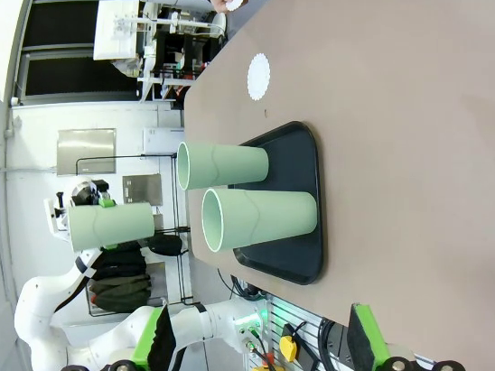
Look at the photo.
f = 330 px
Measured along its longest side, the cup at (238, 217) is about 17.1 centimeters.
